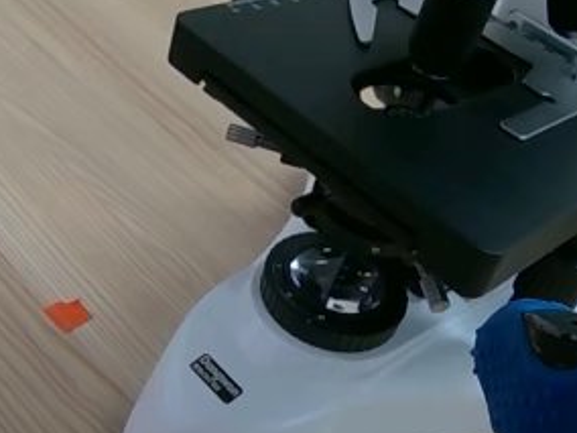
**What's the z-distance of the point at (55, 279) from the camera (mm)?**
426 millimetres.

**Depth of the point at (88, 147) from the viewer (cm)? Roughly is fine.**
52 centimetres.

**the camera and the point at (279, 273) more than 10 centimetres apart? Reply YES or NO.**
YES.

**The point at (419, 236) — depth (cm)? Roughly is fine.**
23 centimetres.

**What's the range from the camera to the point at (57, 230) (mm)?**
456 millimetres.

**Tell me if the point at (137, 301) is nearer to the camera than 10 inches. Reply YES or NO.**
NO.

